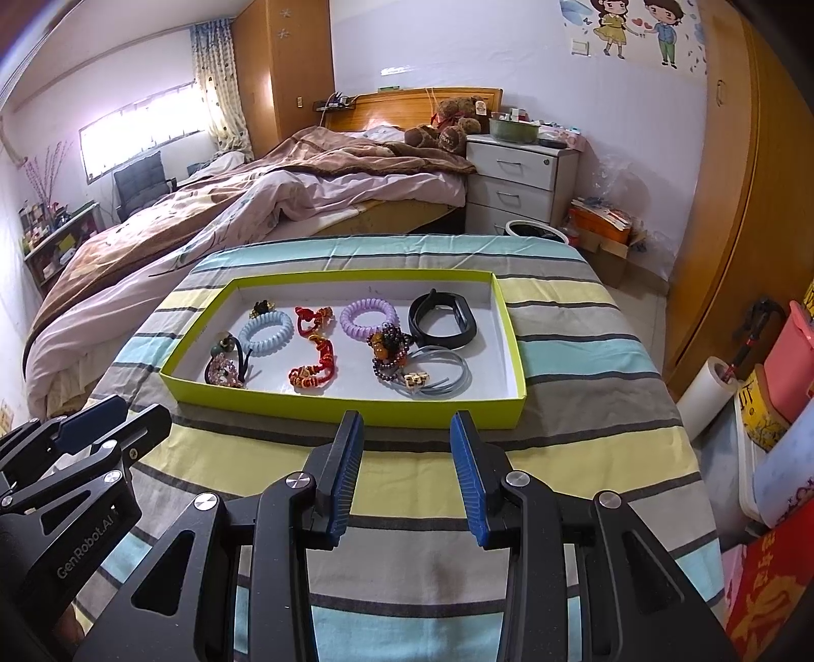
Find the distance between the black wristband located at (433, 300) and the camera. Approximately 28.8 cm
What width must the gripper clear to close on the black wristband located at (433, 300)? Approximately 5.7 cm
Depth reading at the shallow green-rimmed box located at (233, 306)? Approximately 30.8 cm
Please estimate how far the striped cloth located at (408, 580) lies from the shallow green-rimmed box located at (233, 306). Approximately 30.9 cm
